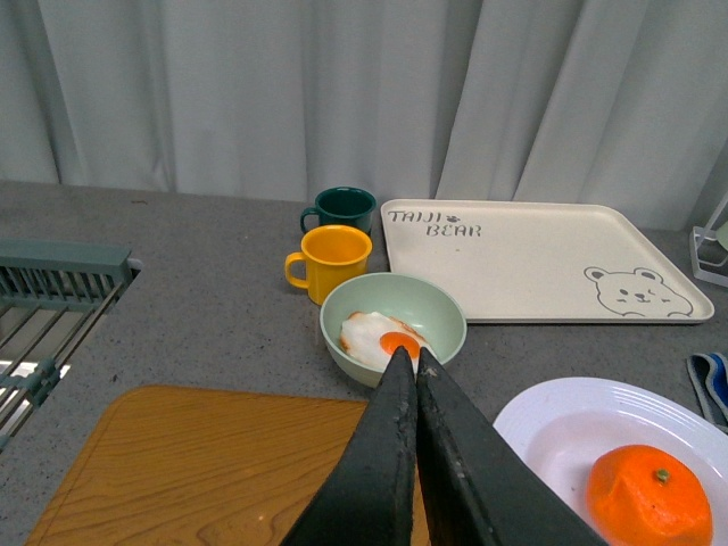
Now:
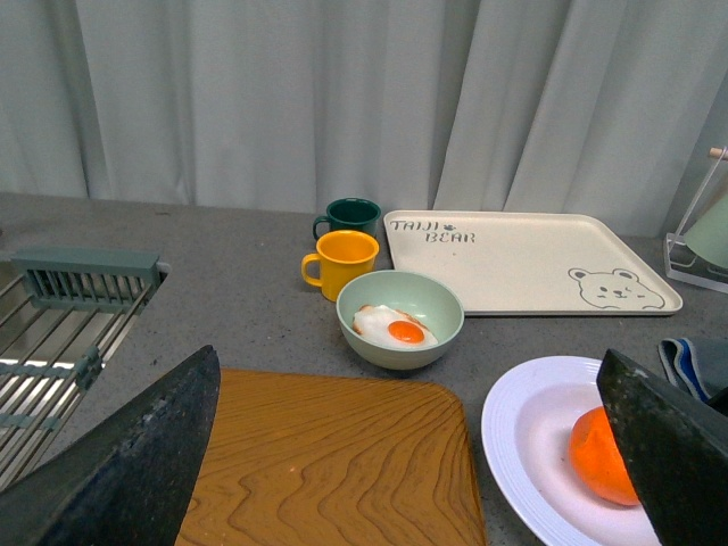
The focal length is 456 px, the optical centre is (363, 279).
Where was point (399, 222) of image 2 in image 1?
[398, 212]
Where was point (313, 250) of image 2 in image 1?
[298, 248]
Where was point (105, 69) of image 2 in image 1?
[67, 40]
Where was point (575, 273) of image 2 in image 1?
[591, 273]
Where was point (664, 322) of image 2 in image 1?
[692, 331]
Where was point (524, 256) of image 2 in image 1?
[536, 253]
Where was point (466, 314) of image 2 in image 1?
[470, 322]
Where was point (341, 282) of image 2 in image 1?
[329, 285]
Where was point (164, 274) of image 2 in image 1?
[136, 271]
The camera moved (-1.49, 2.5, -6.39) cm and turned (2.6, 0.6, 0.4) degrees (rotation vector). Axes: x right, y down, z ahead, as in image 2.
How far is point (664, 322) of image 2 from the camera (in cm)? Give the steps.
Match in image 1: (692, 331)
Lens distortion: small
Corrected for the turn = (692, 331) rotated by (-2.6, -0.6, -0.4) degrees = (687, 349)
Disparity in y = 349 − 322 = 27 px
Pixels from centre = 349 − 279 = 70 px
Depth = (focal length × move down − pixels from centre × move ahead) / disparity = (456 × 2.5 − 70 × (-6.39)) / 27 = (1140 − (-447.3)) / 27 = 1587.3 / 27 = 58.8 cm
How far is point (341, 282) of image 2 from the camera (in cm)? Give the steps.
Match in image 1: (329, 285)
Lens distortion: small
Corrected for the turn = (329, 285) rotated by (-2.6, -0.6, -0.4) degrees = (324, 306)
Disparity in y = 306 − 282 = 24 px
Pixels from centre = 306 − 279 = 27 px
Depth = (focal length × move down − pixels from centre × move ahead) / disparity = (456 × 2.5 − 27 × (-6.39)) / 24 = (1140 − (-172.53)) / 24 = 1312.53 / 24 = 54.7 cm
